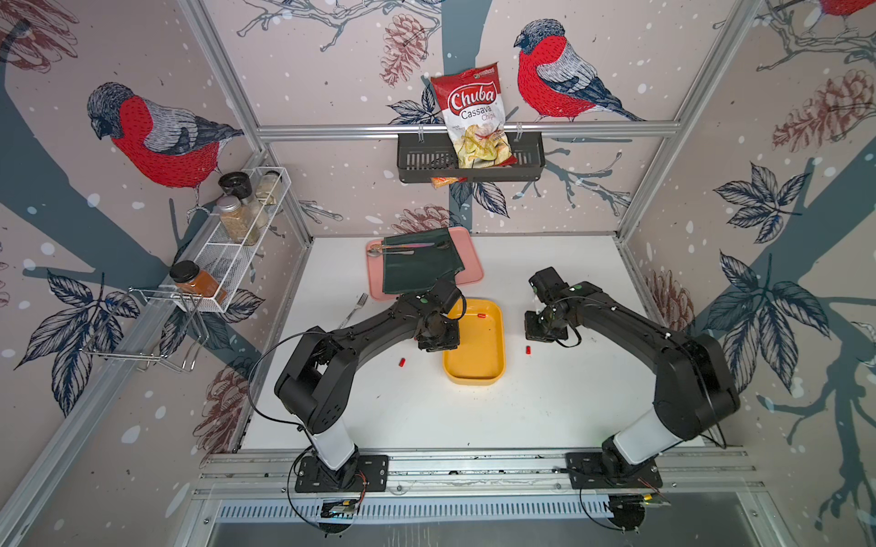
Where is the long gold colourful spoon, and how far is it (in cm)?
(376, 245), 119.6 cm
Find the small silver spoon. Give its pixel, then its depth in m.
(372, 252), 1.160 m
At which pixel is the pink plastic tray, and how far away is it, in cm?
(472, 272), 111.1 cm
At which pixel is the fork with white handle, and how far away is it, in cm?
(361, 302), 105.2 cm
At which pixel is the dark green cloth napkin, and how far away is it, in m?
(399, 271), 1.122 m
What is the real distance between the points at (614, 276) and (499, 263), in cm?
38.3
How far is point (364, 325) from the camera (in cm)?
55.0
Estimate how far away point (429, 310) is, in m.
0.64
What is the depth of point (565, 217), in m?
1.24
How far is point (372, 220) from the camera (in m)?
1.24
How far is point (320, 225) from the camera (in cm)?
124.7
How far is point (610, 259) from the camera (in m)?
1.16
